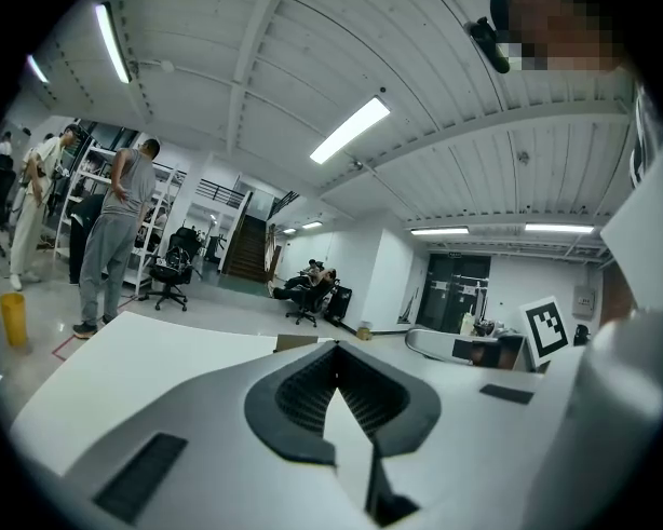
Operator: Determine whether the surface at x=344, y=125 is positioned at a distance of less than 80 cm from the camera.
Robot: No.
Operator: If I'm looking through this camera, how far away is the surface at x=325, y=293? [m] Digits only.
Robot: 3.026
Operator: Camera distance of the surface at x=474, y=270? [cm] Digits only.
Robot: 363.8
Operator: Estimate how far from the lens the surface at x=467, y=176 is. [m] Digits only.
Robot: 1.722
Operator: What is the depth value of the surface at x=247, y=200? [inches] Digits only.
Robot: 194.2
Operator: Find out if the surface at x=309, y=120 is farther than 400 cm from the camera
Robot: No.
